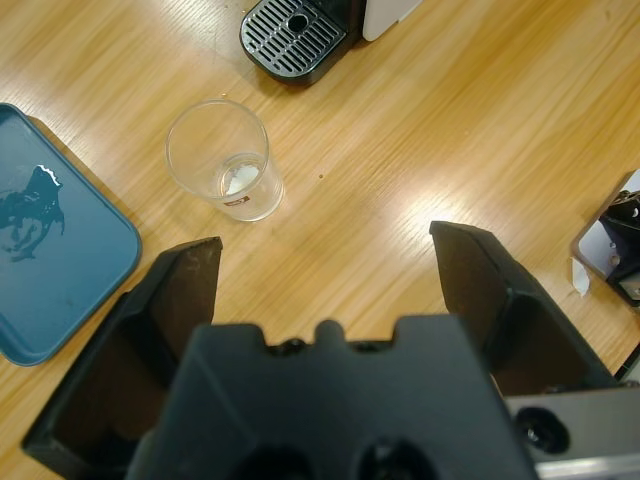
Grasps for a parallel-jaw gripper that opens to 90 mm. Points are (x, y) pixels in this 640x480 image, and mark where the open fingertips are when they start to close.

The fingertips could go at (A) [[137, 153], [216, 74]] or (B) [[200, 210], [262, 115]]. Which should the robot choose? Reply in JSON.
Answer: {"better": "B", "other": "misses"}

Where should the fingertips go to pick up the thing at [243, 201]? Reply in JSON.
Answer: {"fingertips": [[182, 197], [272, 124]]}

